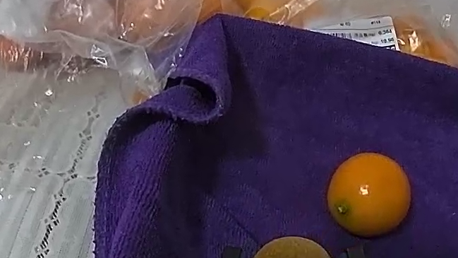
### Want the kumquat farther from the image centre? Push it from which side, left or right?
Left

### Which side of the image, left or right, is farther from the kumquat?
Left

